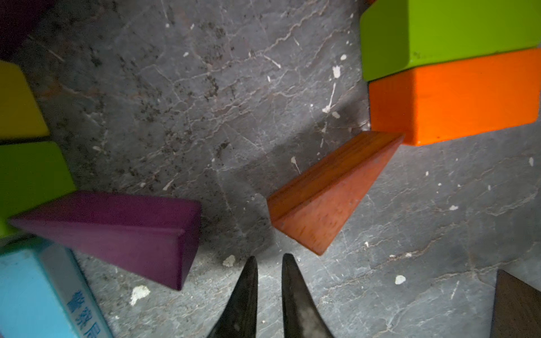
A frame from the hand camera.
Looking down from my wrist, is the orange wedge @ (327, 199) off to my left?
no
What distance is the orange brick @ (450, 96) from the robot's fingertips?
roughly 4.2 in
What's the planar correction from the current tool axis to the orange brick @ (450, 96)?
2.9 in right, 3.0 in up
